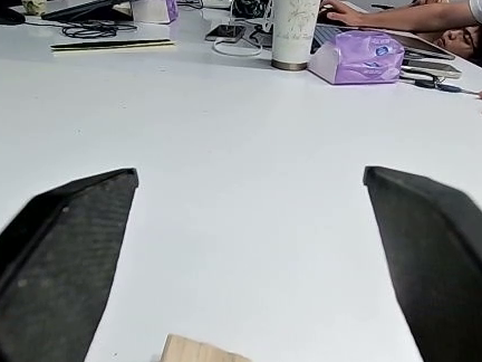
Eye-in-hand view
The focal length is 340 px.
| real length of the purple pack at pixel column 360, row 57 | 6 inches |
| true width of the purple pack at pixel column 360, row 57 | 3 inches |
